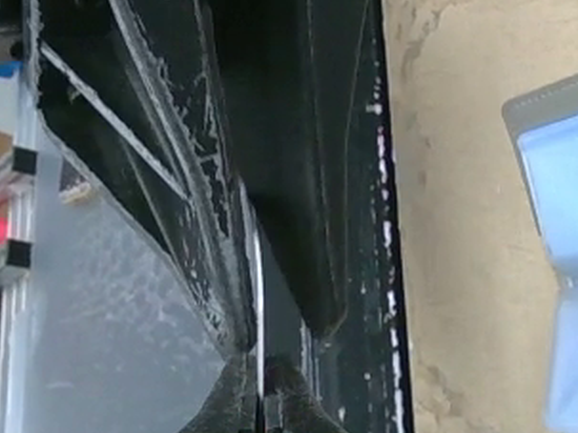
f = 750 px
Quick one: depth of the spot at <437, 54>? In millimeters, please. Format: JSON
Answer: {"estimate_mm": 407}
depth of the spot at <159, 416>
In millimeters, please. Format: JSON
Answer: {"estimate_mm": 540}
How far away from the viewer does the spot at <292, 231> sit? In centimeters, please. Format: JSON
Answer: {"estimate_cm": 16.0}
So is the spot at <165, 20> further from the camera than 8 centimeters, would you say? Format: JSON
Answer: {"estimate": true}
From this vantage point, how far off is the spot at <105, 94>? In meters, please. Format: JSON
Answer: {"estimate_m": 0.158}
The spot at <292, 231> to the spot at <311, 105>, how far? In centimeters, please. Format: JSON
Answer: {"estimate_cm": 2.8}
